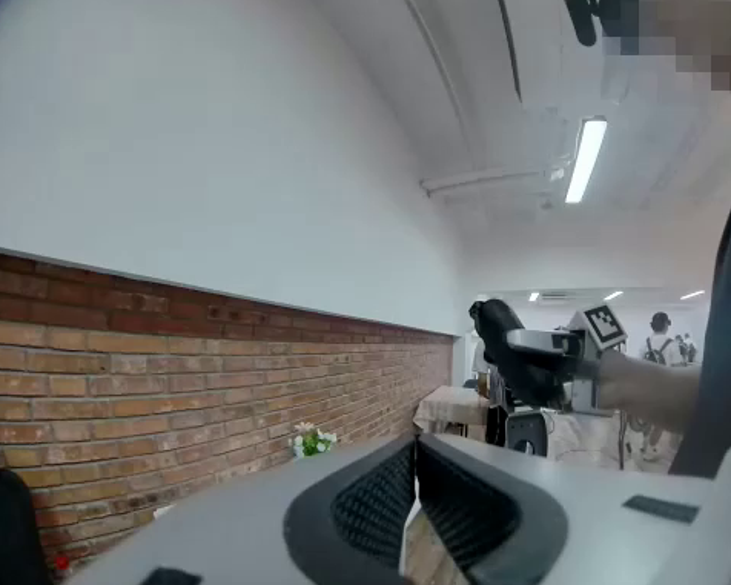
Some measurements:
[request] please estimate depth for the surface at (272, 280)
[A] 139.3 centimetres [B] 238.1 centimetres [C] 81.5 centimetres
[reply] C
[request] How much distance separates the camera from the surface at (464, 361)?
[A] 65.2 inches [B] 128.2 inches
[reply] B
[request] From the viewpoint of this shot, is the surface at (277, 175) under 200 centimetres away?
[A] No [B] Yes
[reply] B
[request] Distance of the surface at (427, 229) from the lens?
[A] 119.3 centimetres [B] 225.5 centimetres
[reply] B
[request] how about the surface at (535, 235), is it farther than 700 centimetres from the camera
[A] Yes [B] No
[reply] B
